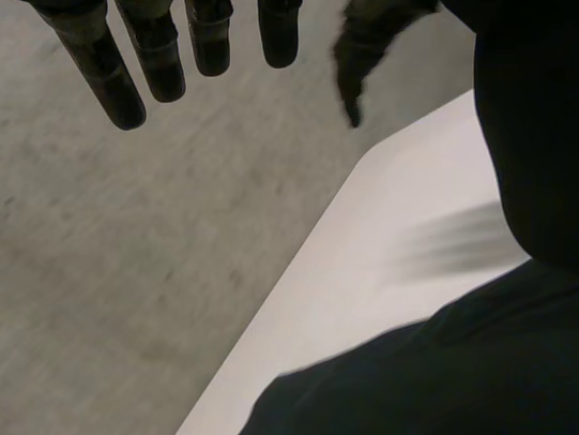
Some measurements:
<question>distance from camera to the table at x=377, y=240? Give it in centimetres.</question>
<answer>58.1 centimetres</answer>
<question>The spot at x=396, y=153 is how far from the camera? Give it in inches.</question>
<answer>31.1 inches</answer>
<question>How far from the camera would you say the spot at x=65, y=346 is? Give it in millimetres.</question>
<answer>621 millimetres</answer>
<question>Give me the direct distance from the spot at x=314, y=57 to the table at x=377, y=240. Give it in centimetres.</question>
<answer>57.0 centimetres</answer>
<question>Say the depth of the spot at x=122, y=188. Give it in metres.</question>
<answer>0.711 metres</answer>
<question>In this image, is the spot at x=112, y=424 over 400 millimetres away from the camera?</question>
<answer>yep</answer>
